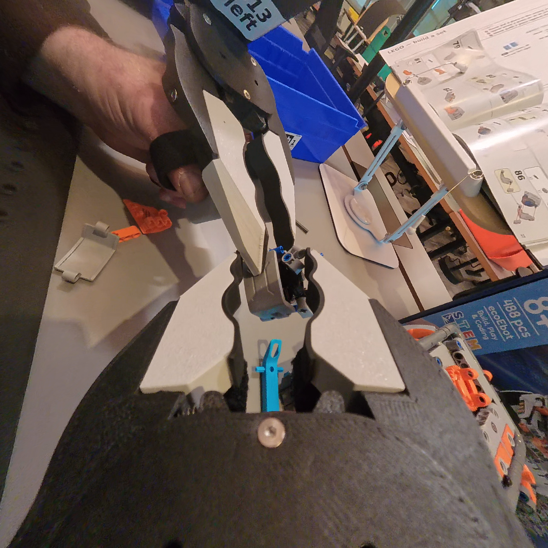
How far is the point at (x=457, y=303) beyond the assembly seen at (x=264, y=296) as seen from the camera?
Answer: 15.8 cm
i need the depth for the point at (x=447, y=2)
Answer: 473.1 cm
What's the 3D distance the assembly seen at (x=264, y=296) to the point at (x=395, y=89)?
Answer: 44.0 cm
how far between the point at (x=447, y=2) and the point at (x=545, y=382)
Answer: 797.0 cm
Out of the point at (x=409, y=271) and the point at (x=129, y=288), which is closer in?
Answer: The point at (x=129, y=288)
Depth reading at the point at (x=498, y=160)?
Answer: 26.9 cm
Tell me: the point at (x=395, y=89) or the point at (x=545, y=382), which is nearer the camera?
Answer: The point at (x=545, y=382)
